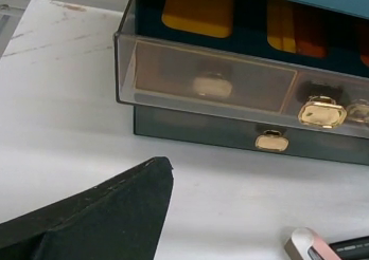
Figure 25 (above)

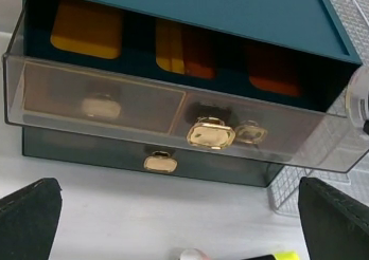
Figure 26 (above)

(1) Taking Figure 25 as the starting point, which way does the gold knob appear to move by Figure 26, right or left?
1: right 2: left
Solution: 2
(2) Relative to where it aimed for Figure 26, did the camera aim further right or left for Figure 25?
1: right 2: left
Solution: 2
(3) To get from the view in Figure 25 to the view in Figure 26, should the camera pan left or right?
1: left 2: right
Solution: 2
